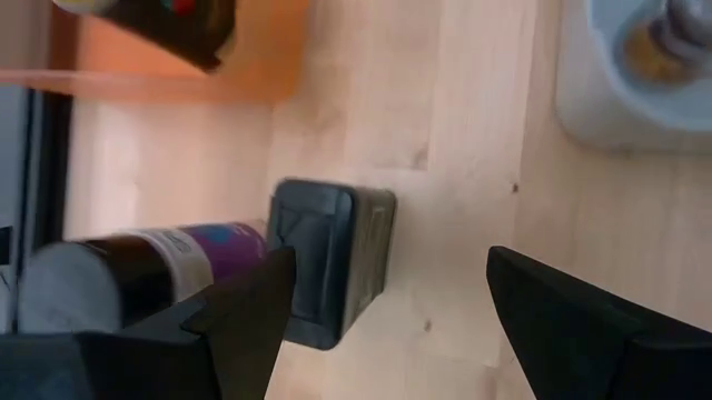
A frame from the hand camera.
Does the gap between the lens and pixel (26, 161) exceed 200 millimeters? Return JSON.
Answer:
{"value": true}
What's farther from the viewpoint: pixel (692, 141) or pixel (95, 142)? Return JSON.
Answer:
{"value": "pixel (95, 142)"}
For pixel (534, 97) and pixel (656, 57), whose distance to the camera is larger? Return JSON.
Answer:
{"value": "pixel (534, 97)"}
Quick one: depth of pixel (299, 232)? (Unit: mm) No need to be exact. Return JSON.
Answer:
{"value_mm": 119}
Where along the depth axis is pixel (326, 190), counting from the camera? (Unit: mm) No need to be exact. Return JSON.
Answer:
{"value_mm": 119}
